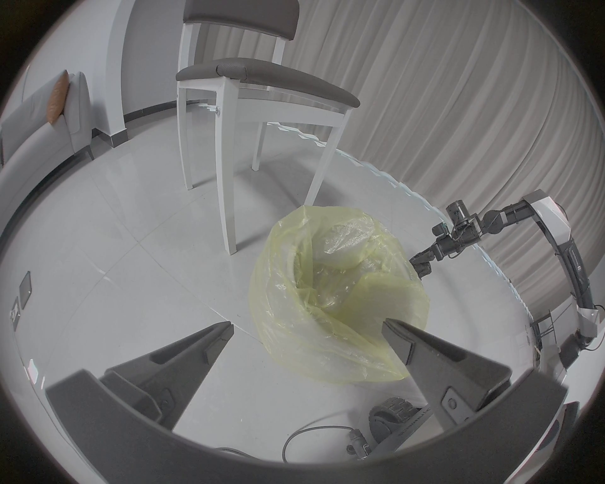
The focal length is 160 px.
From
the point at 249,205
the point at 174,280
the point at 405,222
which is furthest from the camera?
the point at 405,222

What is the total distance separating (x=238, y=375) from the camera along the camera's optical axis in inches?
11.15

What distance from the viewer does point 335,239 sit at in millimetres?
312

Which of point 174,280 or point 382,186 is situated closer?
point 174,280

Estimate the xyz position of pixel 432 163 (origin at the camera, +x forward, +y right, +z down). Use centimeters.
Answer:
(104.1, 106.5, -65.2)

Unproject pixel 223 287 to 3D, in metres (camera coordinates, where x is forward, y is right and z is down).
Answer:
(0.399, -0.210, 0.118)

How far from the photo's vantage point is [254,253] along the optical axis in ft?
1.607

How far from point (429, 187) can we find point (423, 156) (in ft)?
0.951

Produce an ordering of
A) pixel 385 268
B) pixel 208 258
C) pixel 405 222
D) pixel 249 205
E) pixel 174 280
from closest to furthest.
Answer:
pixel 385 268 → pixel 174 280 → pixel 208 258 → pixel 249 205 → pixel 405 222

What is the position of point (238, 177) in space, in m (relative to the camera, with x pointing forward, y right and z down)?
(0.702, -0.303, -0.305)

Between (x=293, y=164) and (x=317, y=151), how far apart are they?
1.405 ft

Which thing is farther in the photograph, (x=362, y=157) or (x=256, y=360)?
(x=362, y=157)

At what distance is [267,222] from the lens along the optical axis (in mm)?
579

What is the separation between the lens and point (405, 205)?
1.074 m

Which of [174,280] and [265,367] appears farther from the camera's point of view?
[174,280]

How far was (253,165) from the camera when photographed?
75.1 centimetres

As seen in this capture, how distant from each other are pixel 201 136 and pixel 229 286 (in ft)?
3.655

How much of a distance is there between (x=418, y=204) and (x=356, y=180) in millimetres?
668

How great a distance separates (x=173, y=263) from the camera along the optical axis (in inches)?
15.18

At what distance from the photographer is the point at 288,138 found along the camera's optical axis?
123.1 cm

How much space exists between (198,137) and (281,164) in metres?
0.650

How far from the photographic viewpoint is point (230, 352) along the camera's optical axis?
309 mm

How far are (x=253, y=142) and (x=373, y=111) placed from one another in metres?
0.971
